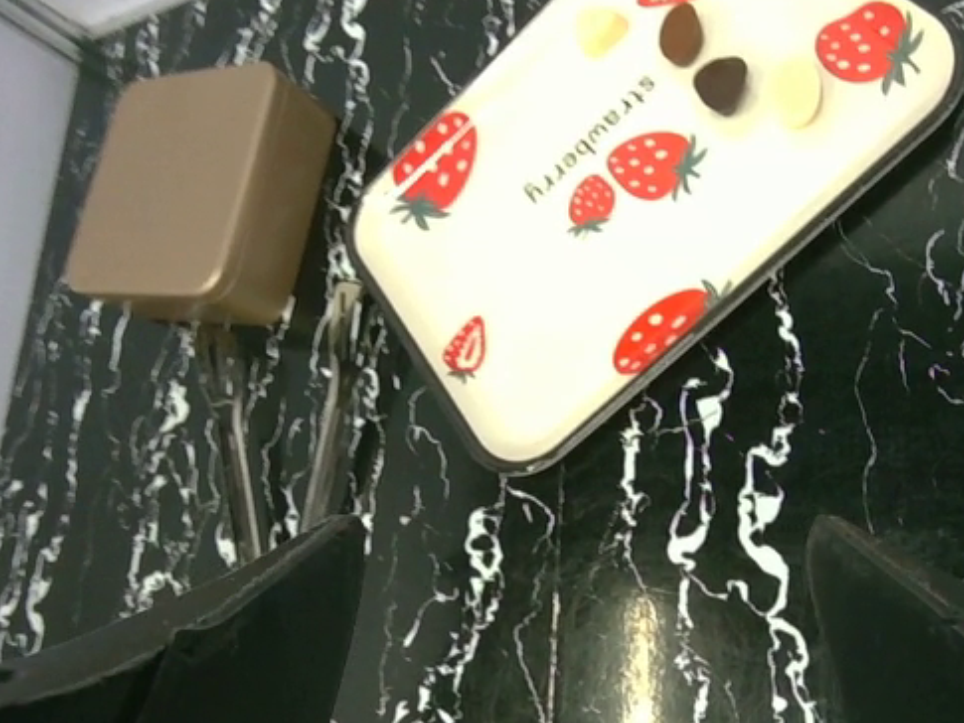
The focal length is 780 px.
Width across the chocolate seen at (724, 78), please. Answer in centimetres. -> 3.1 cm
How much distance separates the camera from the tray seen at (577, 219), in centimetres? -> 49.3 cm
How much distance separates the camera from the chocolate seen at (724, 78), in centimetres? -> 45.2 cm
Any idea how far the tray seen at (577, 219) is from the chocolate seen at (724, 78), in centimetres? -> 12.0 cm
